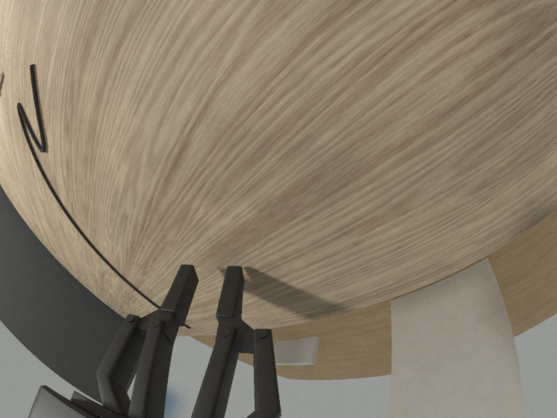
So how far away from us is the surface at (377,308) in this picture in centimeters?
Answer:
158.2 centimetres
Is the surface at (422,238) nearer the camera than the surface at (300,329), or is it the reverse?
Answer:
the surface at (422,238)
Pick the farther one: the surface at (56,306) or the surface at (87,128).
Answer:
the surface at (56,306)
